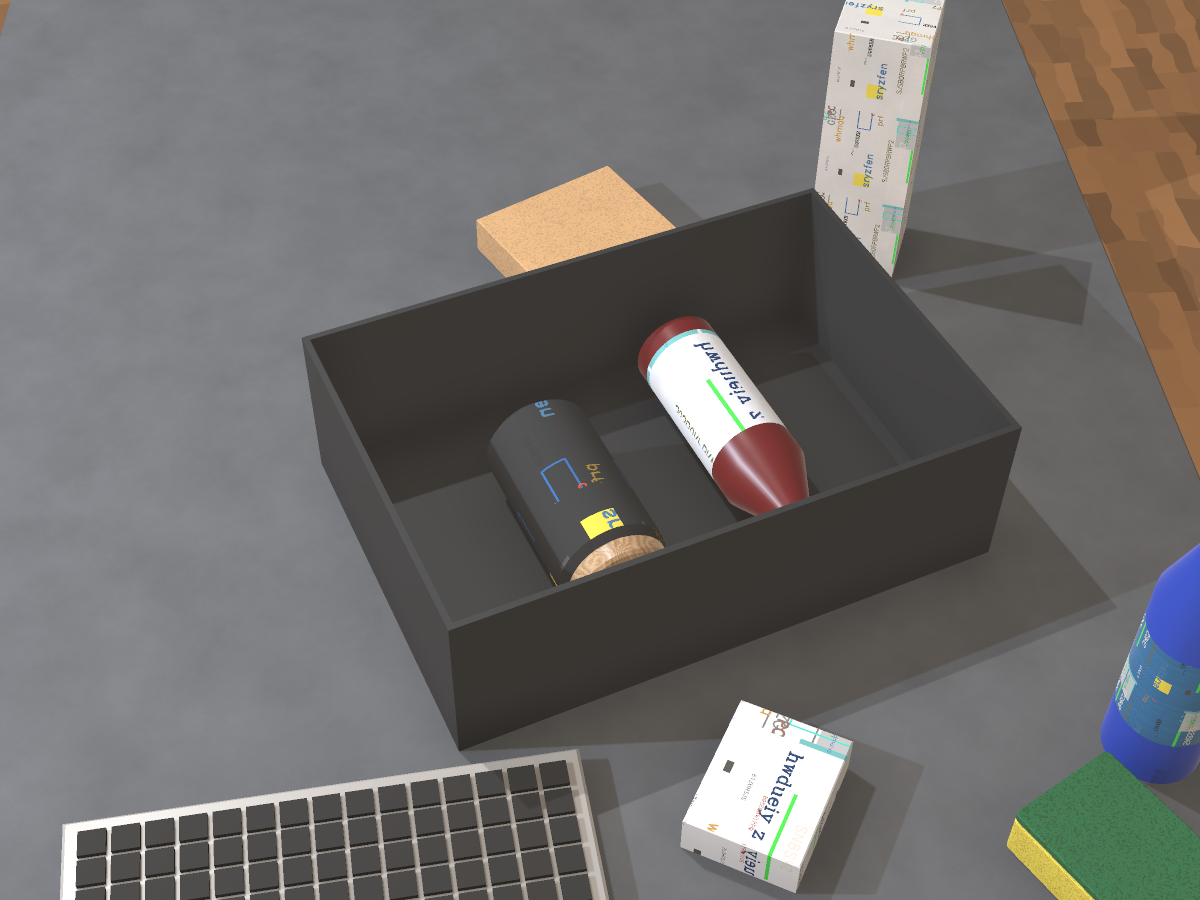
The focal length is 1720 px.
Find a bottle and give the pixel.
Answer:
[723,416]

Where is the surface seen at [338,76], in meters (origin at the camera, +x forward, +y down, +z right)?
(1.520, -0.329, -0.231)

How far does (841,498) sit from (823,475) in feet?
0.54

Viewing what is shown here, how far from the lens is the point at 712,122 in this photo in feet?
4.85

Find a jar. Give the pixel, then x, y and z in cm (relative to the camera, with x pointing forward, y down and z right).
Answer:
(569,491), at (108.6, 2.6, -1.9)

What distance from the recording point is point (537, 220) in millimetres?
1339

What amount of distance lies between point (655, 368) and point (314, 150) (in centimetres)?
41.6

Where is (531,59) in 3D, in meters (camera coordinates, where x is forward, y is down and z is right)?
(1.541, -0.349, -0.061)

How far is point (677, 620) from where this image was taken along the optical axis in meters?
1.05

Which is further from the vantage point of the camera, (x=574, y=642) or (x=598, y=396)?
(x=598, y=396)

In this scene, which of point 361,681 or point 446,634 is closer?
point 446,634

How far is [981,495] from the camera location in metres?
1.10

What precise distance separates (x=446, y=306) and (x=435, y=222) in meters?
0.26

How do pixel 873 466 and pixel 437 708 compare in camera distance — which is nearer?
pixel 437 708

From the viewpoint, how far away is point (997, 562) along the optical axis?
45.16 inches

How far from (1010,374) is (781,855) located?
18.24 inches

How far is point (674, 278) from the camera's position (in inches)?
48.13

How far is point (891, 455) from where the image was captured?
1209 mm

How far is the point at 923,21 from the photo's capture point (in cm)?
120.7
